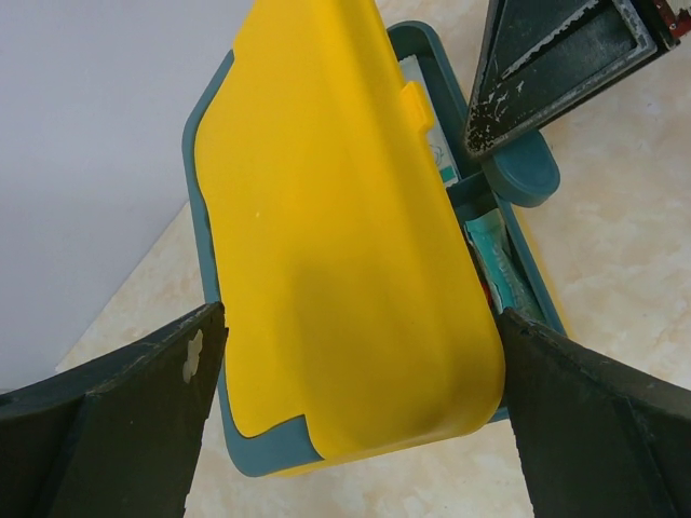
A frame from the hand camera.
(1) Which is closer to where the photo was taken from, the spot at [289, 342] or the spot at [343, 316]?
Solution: the spot at [343, 316]
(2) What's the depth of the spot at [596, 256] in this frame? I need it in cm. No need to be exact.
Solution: 30 cm
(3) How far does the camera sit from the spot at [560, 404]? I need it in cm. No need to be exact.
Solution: 10 cm
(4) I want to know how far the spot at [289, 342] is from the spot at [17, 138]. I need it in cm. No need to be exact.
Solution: 35 cm
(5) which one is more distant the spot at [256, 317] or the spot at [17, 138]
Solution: the spot at [17, 138]
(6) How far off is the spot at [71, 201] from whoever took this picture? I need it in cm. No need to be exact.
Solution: 45 cm
